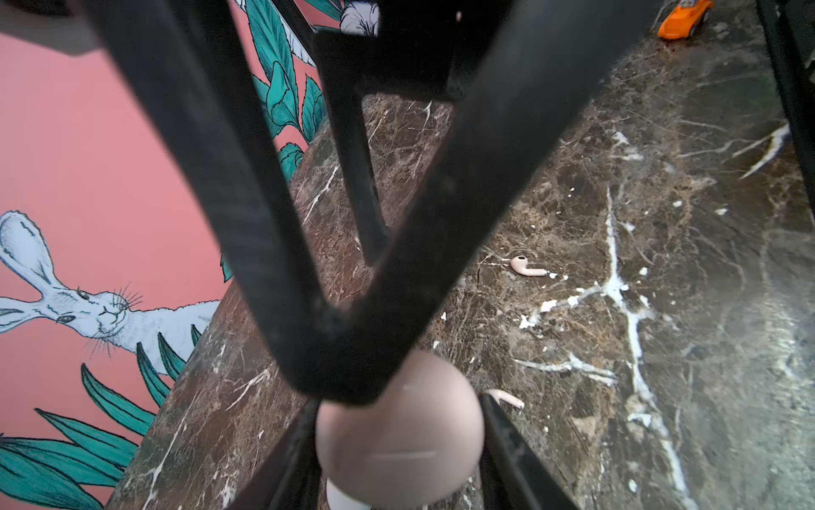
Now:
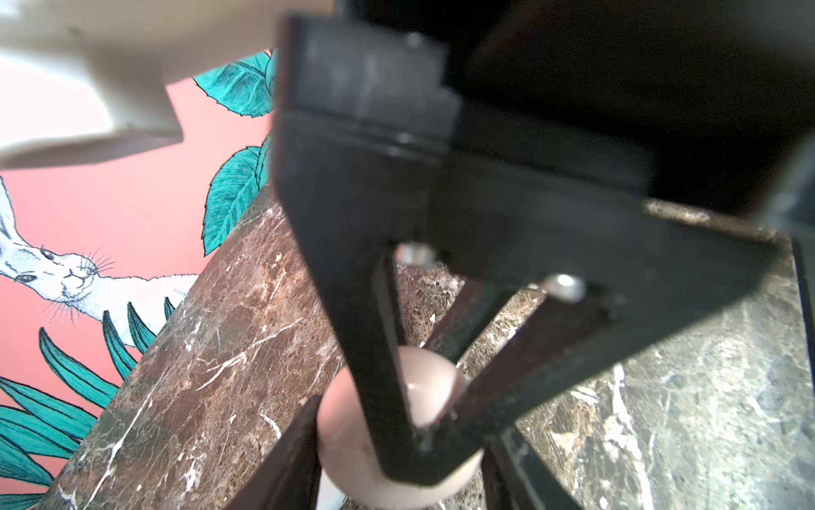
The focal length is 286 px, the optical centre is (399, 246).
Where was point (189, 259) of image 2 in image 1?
[210, 286]
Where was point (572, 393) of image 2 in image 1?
[590, 376]
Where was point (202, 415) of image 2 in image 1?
[232, 434]
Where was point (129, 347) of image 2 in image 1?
[162, 375]
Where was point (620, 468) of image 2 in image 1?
[646, 447]
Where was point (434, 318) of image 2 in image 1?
[445, 315]
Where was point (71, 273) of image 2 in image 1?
[106, 310]
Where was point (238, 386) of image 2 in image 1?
[264, 402]
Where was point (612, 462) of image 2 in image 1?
[637, 443]
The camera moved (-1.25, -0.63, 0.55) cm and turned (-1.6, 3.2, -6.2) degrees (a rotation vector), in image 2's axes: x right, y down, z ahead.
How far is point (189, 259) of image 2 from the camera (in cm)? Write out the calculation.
Same point in image 1: (210, 286)
Lens distortion: small
With the camera's turn undone = (210, 286) rotated by (1.6, -3.2, 6.2) degrees = (184, 257)
Disparity in x = 184 - 189 = -5 px, too small to triangulate
Depth by eye: about 53.8 cm
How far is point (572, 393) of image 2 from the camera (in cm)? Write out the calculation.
Same point in image 1: (590, 376)
Lens distortion: small, but non-square pixels can throw off triangulation
Depth by eye: about 22.5 cm
